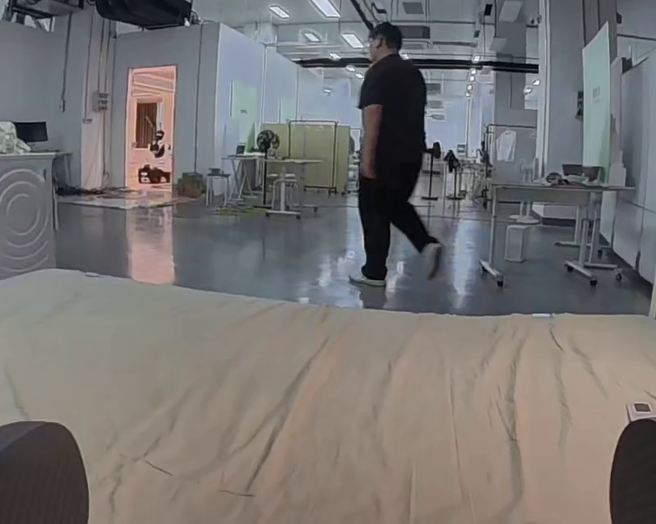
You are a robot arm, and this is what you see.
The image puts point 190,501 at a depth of 1.7 feet.
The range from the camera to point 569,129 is 17.5 feet.
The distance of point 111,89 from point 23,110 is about 5.4 feet.
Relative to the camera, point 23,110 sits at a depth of 21.0 feet.
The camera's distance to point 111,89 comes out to 24.2 feet.
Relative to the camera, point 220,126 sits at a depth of 23.0 feet.
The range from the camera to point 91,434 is 2.1 feet.
